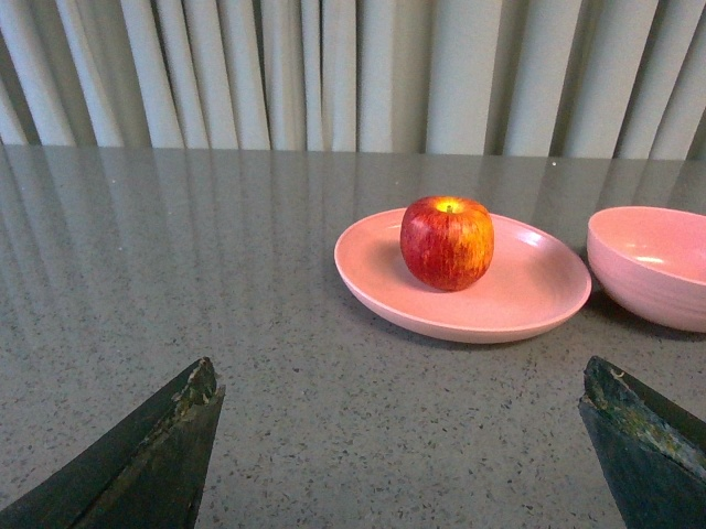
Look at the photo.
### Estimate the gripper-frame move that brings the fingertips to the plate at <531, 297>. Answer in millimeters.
127 millimeters right / 116 millimeters down / 202 millimeters forward.

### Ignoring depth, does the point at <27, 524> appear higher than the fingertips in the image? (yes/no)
No.

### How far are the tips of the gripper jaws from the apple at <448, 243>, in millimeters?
220 millimeters.

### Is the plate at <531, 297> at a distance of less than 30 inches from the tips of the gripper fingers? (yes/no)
Yes.

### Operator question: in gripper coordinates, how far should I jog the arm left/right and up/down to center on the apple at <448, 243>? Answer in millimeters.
59 millimeters right / 69 millimeters down.

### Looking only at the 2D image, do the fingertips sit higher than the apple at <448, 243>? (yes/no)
No.

